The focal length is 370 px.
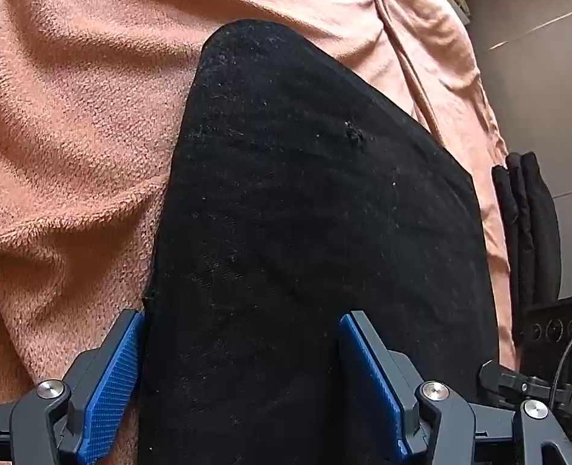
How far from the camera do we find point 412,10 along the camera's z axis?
0.43m

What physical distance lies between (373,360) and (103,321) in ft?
0.28

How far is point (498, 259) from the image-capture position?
434 millimetres

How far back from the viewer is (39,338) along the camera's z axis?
0.09 metres

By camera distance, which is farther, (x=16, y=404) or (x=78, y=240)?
(x=78, y=240)

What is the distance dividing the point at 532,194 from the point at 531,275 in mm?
124

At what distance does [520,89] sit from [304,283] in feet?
5.16

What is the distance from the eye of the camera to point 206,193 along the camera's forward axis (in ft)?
0.42

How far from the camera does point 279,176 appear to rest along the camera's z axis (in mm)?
143

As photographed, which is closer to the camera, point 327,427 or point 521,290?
point 327,427

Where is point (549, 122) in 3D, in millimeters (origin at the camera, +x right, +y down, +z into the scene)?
(1064, -412, 1147)

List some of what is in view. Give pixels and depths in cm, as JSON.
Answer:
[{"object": "black pants", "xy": [315, 235], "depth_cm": 14.4}]

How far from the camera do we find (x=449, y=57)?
1.619 feet

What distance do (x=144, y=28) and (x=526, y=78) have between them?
158.5 cm

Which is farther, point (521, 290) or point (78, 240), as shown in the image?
point (521, 290)

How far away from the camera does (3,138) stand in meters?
0.10

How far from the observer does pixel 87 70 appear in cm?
12.5

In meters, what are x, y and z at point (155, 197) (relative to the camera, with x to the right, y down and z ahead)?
(-0.047, -0.013, 0.129)
